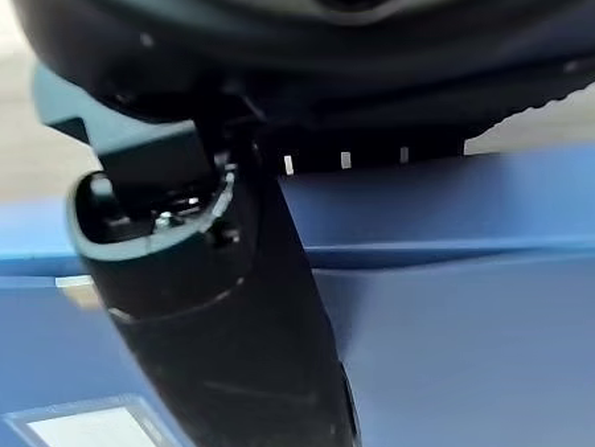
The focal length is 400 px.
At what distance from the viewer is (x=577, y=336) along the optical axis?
0.093 m

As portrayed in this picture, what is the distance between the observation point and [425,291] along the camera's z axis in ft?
0.279

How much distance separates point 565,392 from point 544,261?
0.057m

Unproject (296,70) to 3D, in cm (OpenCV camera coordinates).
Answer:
(0.0, -2.0, 5.3)

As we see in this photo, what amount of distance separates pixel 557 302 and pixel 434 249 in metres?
0.034

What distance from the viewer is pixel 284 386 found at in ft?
0.228

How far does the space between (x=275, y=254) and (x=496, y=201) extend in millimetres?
56

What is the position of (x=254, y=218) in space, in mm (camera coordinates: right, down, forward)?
(-6, -1, 59)

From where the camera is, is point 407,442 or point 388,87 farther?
point 407,442

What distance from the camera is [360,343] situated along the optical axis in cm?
9.4

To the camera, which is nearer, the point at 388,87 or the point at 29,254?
the point at 388,87

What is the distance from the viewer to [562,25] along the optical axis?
0.051 m

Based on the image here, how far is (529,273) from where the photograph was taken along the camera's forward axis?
0.081 meters

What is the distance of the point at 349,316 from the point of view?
9.0 cm

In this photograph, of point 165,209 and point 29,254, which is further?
point 29,254

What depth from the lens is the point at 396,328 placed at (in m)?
0.092

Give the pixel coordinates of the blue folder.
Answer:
(542, 364)

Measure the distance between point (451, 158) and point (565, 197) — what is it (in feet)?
0.089
